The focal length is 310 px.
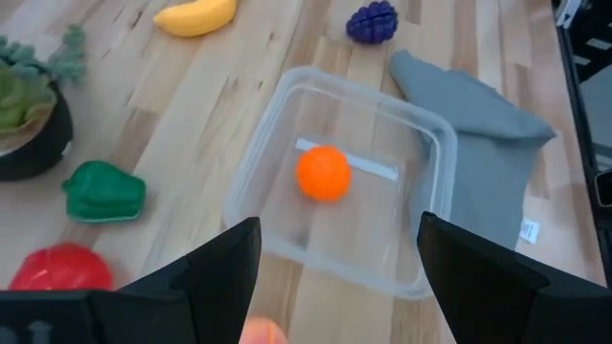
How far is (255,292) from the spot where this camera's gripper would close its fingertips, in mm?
181

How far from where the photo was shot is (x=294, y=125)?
1.107ft

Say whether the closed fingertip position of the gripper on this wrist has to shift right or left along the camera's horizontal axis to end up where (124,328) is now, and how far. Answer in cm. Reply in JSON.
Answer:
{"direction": "left", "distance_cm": 3.5}

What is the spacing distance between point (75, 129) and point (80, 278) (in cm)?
15.8

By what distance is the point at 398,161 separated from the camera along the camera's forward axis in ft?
1.121

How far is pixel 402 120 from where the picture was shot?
0.978 feet

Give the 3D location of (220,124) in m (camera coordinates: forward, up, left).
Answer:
(0.322, 0.053, 0.092)

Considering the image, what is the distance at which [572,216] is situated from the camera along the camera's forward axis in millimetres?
352

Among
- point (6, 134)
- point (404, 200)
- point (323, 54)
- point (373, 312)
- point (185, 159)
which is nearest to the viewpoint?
point (6, 134)

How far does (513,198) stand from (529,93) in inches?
7.36

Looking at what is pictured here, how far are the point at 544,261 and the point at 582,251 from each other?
54 mm

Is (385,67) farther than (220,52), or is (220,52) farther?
(385,67)

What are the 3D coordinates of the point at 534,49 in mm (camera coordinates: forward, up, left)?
(471, 194, -347)

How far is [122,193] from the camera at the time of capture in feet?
0.805

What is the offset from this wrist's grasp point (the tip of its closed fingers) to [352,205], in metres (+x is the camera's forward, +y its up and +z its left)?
(0.201, -0.012, -0.033)

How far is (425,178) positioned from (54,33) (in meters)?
0.420

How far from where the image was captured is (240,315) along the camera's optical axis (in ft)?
0.280

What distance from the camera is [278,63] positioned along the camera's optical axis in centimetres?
37.0

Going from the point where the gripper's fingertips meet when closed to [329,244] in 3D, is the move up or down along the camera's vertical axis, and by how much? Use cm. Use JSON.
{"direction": "down", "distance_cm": 4.5}

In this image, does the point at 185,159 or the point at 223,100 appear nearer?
the point at 185,159

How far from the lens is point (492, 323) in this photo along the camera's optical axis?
6.8 centimetres

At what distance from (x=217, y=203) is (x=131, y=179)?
7.4cm

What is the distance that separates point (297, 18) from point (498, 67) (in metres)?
0.293

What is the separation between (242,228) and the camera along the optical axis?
0.094 m

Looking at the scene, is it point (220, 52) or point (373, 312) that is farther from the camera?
point (220, 52)

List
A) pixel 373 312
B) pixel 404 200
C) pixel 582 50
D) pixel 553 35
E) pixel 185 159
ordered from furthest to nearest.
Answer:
pixel 582 50
pixel 553 35
pixel 404 200
pixel 185 159
pixel 373 312

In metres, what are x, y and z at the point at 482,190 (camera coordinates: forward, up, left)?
(0.323, -0.016, -0.182)
